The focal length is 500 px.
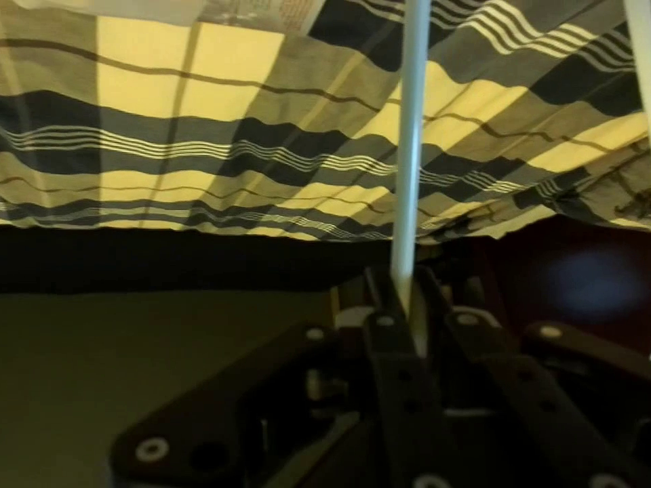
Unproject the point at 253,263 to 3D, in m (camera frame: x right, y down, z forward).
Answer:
(-0.161, 0.043, 1.097)

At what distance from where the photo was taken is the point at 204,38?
16.06 inches

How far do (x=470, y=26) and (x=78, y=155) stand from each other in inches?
17.58

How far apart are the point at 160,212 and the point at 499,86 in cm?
52.3

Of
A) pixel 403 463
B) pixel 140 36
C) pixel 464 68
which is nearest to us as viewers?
pixel 403 463

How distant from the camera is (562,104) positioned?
0.549 metres

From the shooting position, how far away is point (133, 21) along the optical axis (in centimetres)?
37.9

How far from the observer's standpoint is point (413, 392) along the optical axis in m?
0.092

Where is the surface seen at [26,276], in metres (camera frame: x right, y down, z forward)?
(-0.649, 0.072, 1.053)

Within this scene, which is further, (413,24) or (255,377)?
(413,24)

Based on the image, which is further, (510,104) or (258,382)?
(510,104)

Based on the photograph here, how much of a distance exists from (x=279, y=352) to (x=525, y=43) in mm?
427

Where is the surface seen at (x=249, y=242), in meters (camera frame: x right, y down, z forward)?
(-0.156, -0.002, 1.006)

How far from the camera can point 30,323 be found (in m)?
1.119

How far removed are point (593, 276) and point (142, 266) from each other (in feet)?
2.946

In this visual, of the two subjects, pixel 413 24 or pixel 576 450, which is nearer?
pixel 576 450

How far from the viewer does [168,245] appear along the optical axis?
3.193ft

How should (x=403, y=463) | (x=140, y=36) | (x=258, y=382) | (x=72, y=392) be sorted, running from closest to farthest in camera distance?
(x=403, y=463), (x=258, y=382), (x=140, y=36), (x=72, y=392)

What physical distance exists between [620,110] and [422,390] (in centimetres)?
60.0

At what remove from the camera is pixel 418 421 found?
8.3cm

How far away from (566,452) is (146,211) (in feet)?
2.500

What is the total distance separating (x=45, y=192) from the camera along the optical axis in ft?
2.174

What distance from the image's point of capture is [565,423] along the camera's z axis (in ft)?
0.277
